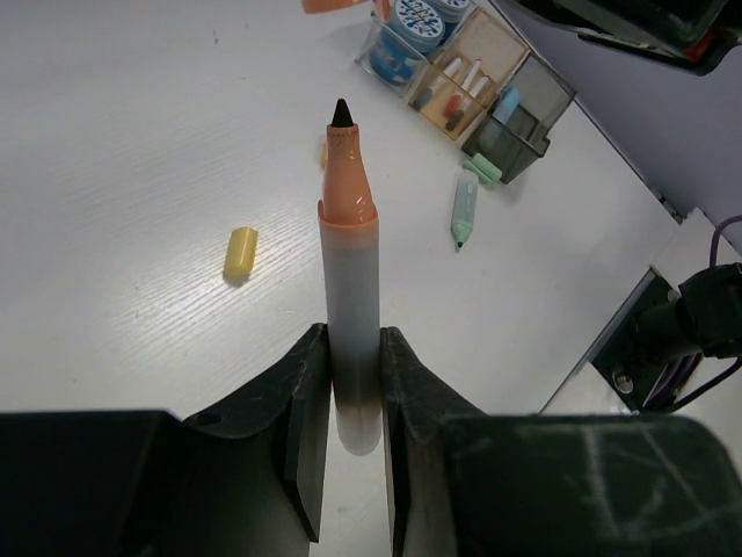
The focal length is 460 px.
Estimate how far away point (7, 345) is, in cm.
30.1
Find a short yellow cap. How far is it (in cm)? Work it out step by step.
Position in the image: (240, 250)
Endpoints: (236, 278), (245, 226)
Span in the image = sqrt((245 - 236)**2 + (278 - 226)**2) = 53 px
Real span ~ 4.4 cm
Depth = focal length * real span / span in the image = 460 * 4.4 / 53 = 38.2 cm
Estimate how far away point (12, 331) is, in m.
0.30
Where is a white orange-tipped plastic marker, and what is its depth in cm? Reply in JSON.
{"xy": [349, 217], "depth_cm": 10.5}
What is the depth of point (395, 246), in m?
0.46
